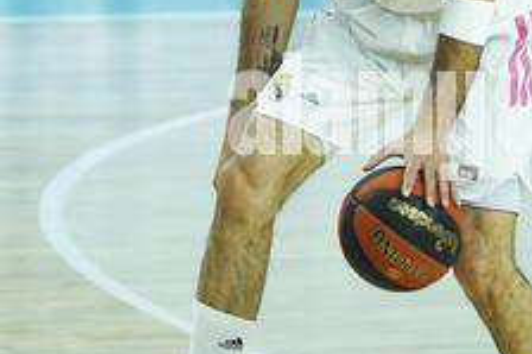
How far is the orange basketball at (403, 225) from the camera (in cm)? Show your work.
Endpoints: (396, 161), (396, 292)
Physical span: about 24.7 cm
Span in pixels = 292 - 161 = 131 px
Focal length: about 5790 px
Distance = focal length * physical span / span in pixels = 5790 * 24.7 / 131 = 1091.7 cm
